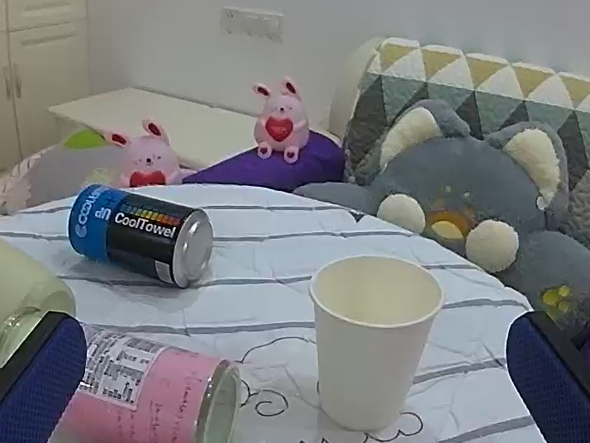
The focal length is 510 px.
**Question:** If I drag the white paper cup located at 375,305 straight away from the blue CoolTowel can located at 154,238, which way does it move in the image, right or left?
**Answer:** right

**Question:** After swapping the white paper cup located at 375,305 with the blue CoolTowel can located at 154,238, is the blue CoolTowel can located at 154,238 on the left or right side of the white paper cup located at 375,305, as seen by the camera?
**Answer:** right

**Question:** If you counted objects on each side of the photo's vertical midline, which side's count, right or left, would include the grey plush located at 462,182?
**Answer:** right

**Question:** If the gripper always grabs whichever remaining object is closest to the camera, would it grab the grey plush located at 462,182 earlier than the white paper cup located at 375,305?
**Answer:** no

